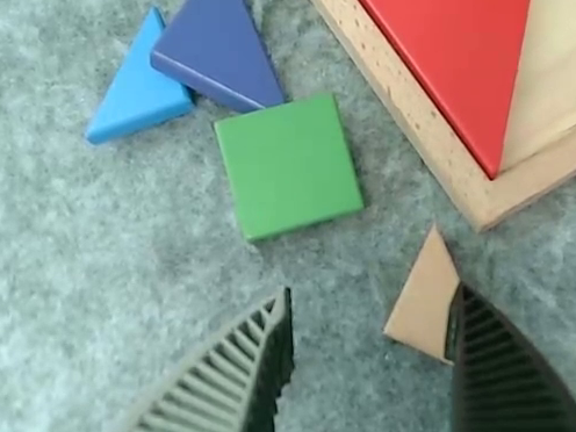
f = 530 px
Input: Relative to the photo, should the green square be pushed down or up so it arrives at the small tan triangle at (425,300)?
Output: down
Input: right or left: where does the small tan triangle at (425,300) have to go to get to the dark blue triangle at (218,45)?
Output: left
Input: With respect to the picture, does the dark blue triangle at (218,45) head down or up to reach the small tan triangle at (425,300)?
Output: down
Input: Does the small tan triangle at (425,300) appear to the left or to the right of the green square in the frame?
Output: right
Input: From this view, does the green square appear narrower than 6.8cm? Reply YES or NO.
Output: YES
